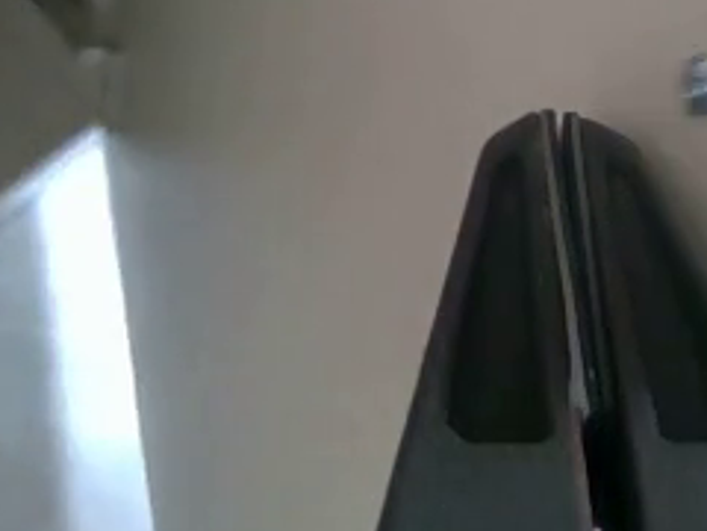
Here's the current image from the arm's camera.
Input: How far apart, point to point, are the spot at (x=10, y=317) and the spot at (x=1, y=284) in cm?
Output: 2.6 cm
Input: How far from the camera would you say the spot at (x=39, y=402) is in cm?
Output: 72.5 cm
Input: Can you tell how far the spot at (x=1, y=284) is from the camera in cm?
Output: 74.8 cm
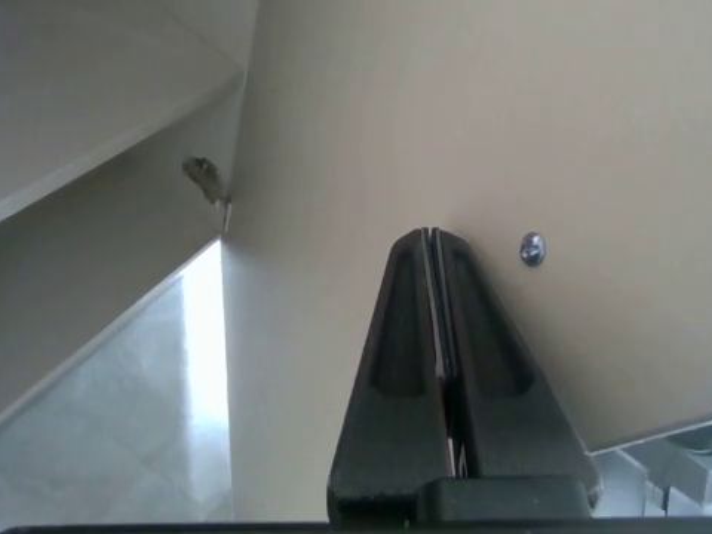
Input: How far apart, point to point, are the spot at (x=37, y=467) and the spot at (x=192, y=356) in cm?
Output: 21.3 cm
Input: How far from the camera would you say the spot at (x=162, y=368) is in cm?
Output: 69.3 cm
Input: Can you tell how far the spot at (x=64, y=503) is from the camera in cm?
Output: 58.6 cm
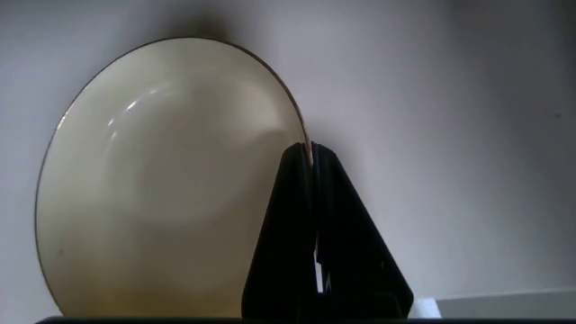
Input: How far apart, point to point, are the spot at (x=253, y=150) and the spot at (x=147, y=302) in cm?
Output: 9.4 cm
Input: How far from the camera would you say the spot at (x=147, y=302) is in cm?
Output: 14.7 cm
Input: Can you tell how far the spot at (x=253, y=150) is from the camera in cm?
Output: 15.9 cm
